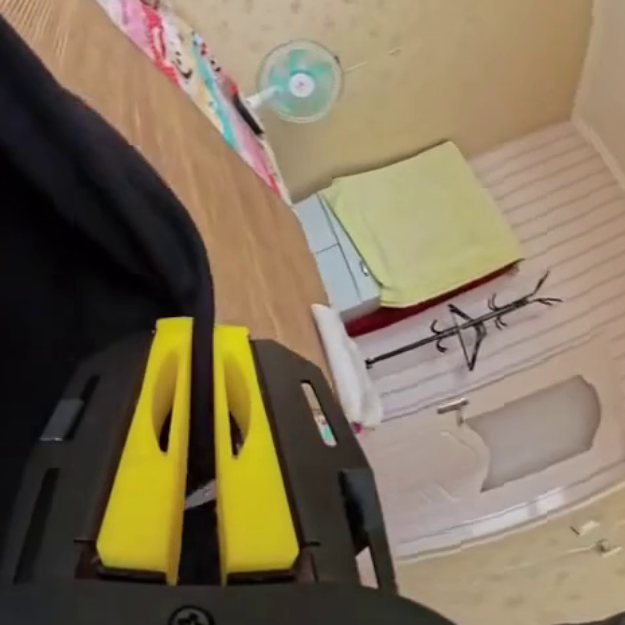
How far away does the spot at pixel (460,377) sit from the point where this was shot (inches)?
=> Maybe 99 inches.
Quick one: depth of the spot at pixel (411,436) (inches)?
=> Roughly 98 inches from the viewpoint.
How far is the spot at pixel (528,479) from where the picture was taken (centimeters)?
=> Maybe 223 centimeters.
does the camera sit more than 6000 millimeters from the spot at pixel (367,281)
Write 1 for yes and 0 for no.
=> 0
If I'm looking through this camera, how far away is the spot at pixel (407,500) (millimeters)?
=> Somewhere near 2391 millimeters.
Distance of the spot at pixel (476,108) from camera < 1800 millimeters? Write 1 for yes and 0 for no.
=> 0
